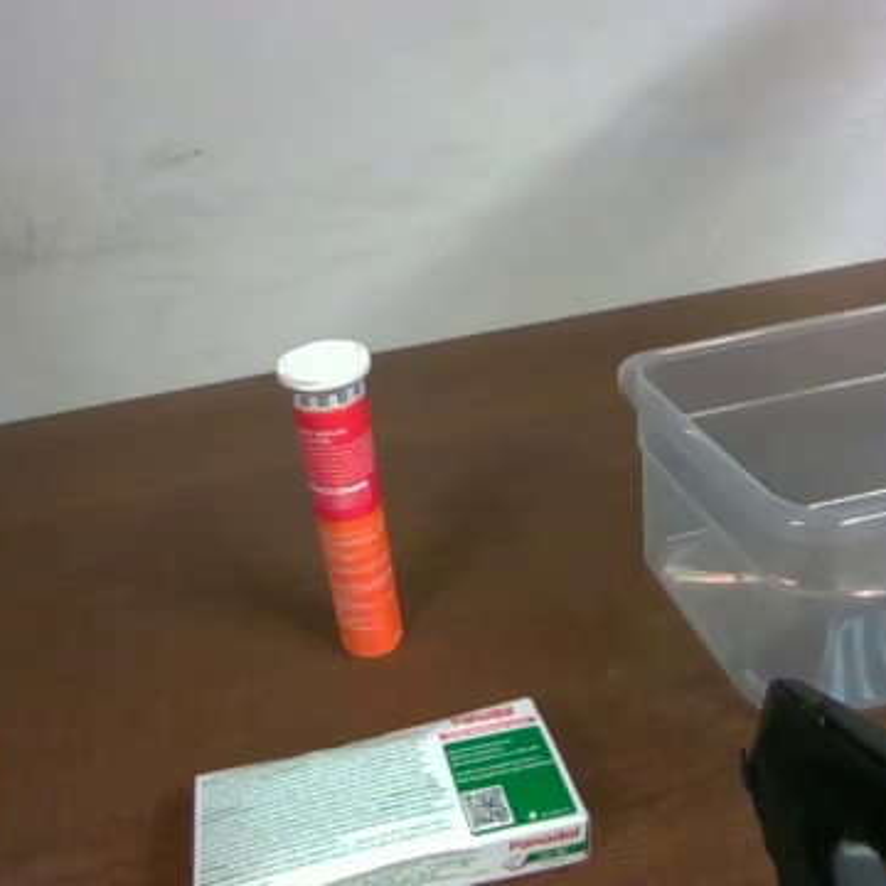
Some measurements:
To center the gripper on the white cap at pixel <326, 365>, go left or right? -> The answer is left.
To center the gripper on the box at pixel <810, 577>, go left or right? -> The answer is right.
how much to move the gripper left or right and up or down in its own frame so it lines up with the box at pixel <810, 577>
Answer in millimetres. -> You'd move 135 millimetres right and 72 millimetres down.
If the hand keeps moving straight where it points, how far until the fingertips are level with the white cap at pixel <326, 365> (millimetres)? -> Something like 198 millimetres.
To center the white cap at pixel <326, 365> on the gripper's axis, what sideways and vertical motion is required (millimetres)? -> Go 17 millimetres left and 28 millimetres down.
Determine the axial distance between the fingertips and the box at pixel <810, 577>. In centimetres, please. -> Close to 13.2 centimetres.
